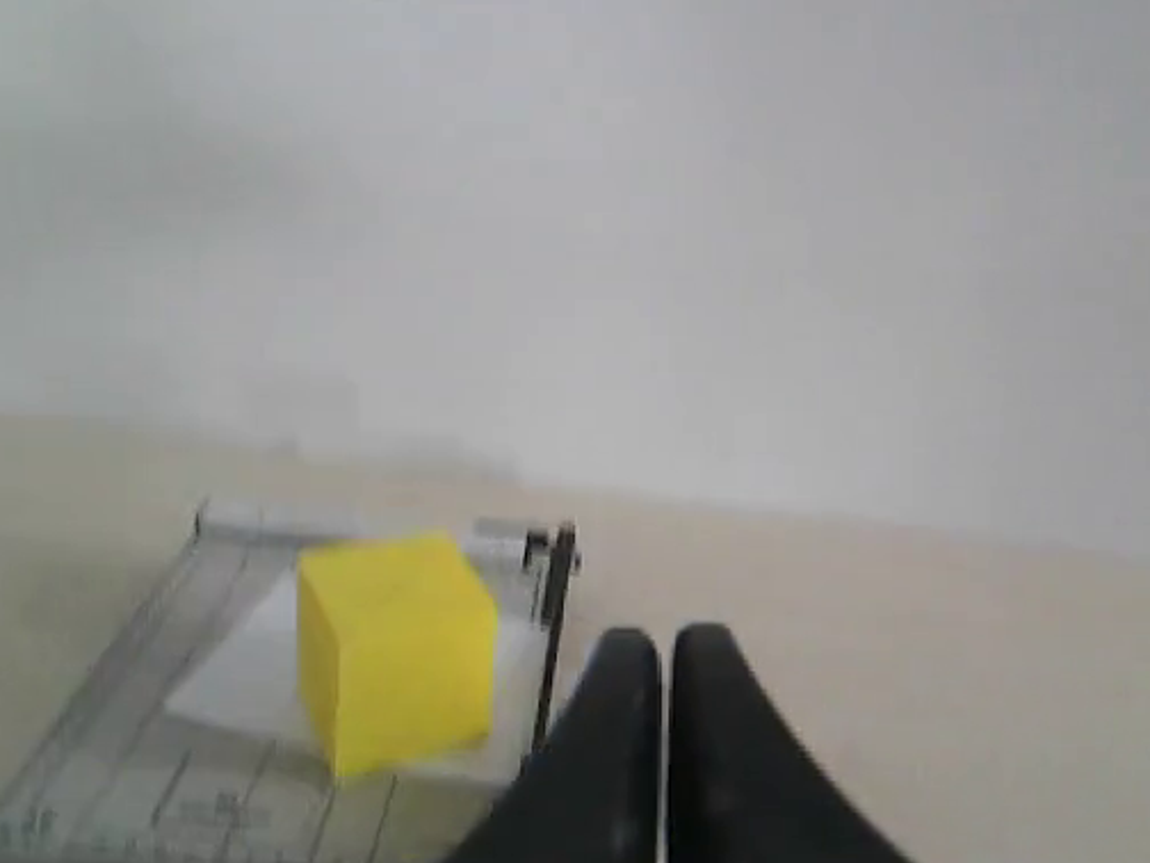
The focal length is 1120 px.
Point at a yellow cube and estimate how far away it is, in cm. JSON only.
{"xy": [398, 617], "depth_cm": 41.9}
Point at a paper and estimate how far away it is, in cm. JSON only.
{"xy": [236, 690], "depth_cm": 46.7}
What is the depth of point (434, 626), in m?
0.418
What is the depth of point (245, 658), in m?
0.487
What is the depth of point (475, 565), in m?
0.568
